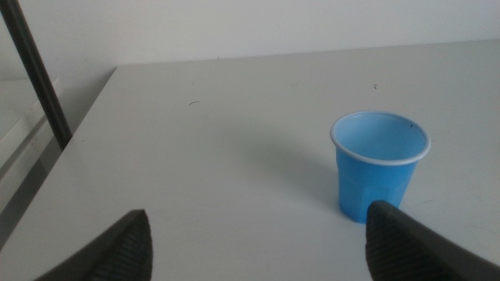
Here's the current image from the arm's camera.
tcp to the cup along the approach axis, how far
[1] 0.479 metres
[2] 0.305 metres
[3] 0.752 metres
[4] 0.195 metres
4
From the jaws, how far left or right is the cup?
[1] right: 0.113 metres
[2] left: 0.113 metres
1
